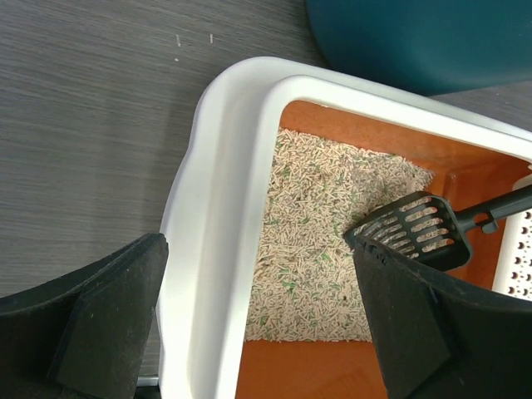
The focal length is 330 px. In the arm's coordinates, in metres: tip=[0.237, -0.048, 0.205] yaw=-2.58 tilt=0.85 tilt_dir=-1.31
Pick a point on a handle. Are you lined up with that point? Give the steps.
Handle: at (516, 201)
Going straight down, the gripper lands at: (246, 233)
Error right in the picture ≈ 0.286 m
Error up in the picture ≈ 0.004 m
Picture right, in the arm's axes = (cos(yaw), sin(yaw)) = (cos(-2.58), sin(-2.58)) = (-0.846, -0.533)
Picture up, in the arm's axes = (-sin(yaw), cos(yaw)) = (0.533, -0.846)
Move = error right · picture right + error up · picture up = 0.286 · (-0.846, -0.533) + 0.004 · (0.533, -0.846) = (-0.240, -0.156) m
Goal = tip + move = (0.237, -0.048) + (-0.240, -0.156) = (-0.003, -0.204) m
Distance to move = √((-0.240)² + (-0.156)²) = 0.286 m
Lined up (within 0.02 m)? 0.286 ≥ 0.02, so no
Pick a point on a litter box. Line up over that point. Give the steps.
Litter box: at (477, 155)
Going straight down, the gripper lands at: (246, 233)
Error right in the picture ≈ 0.272 m
Error up in the picture ≈ 0.050 m
Picture right, in the arm's axes = (cos(yaw), sin(yaw)) = (cos(-2.58), sin(-2.58)) = (-0.846, -0.533)
Picture up, in the arm's axes = (-sin(yaw), cos(yaw)) = (0.533, -0.846)
Move = error right · picture right + error up · picture up = 0.272 · (-0.846, -0.533) + 0.050 · (0.533, -0.846) = (-0.203, -0.187) m
Goal = tip + move = (0.237, -0.048) + (-0.203, -0.187) = (0.034, -0.235) m
Distance to move = √((-0.203)² + (-0.187)²) = 0.276 m
Lined up before moving (within 0.02 m)? 0.276 ≥ 0.02, so no
